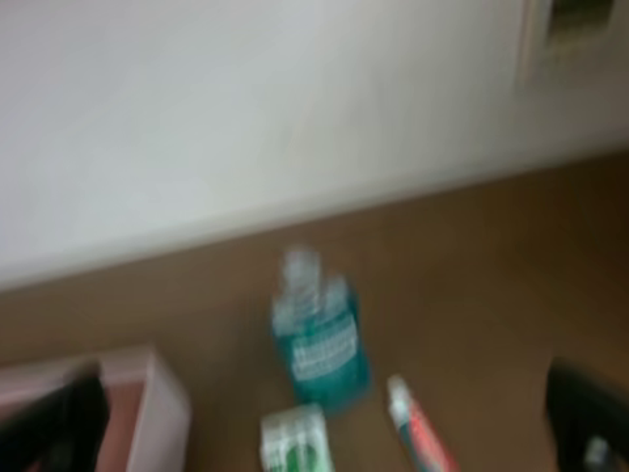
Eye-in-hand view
(1) If tape were laid horizontally from the left edge of the picture, which would it reach using less tape, the small green packet seen at (295, 445) or the toothpaste tube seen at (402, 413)?
Solution: the small green packet
(2) Scanning the image column by column from right to left, which do you reach first, the toothpaste tube or the small green packet seen at (295, 445)?
Solution: the toothpaste tube
(3) If each object's y is its pixel distance from the top edge of the image, which is farther from zero, the toothpaste tube or the bottle seen at (316, 307)?
Solution: the toothpaste tube
